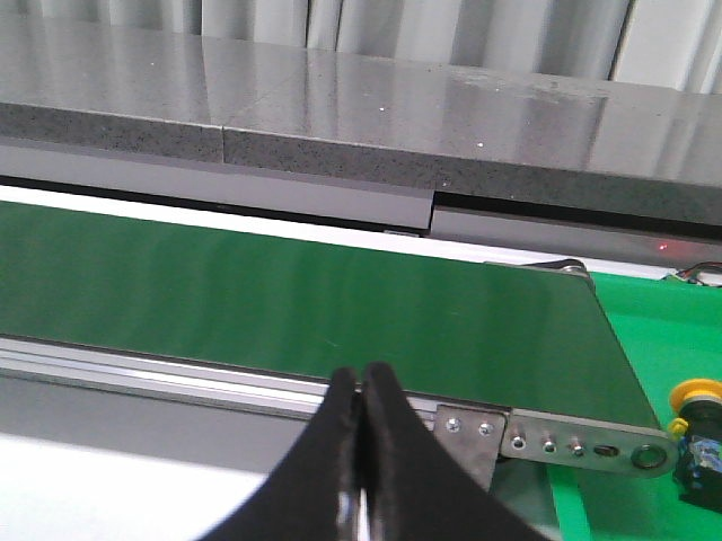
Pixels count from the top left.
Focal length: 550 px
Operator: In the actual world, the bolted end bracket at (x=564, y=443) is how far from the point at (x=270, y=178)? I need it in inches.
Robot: 16.2 inches
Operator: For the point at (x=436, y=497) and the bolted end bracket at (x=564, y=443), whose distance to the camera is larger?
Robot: The bolted end bracket at (x=564, y=443), it's more distant.
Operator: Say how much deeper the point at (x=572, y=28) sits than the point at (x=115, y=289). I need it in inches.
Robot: The point at (x=572, y=28) sits 27.7 inches further back.
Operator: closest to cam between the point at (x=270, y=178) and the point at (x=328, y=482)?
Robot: The point at (x=328, y=482) is closest.
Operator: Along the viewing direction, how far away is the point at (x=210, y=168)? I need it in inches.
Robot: Close to 23.2 inches.
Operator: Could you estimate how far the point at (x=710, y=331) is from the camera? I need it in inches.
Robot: Its depth is about 18.8 inches.
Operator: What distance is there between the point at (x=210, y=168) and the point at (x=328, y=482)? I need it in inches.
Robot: I'd say 21.7 inches.
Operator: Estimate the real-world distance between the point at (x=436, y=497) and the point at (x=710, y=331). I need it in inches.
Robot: Best guess: 19.9 inches.
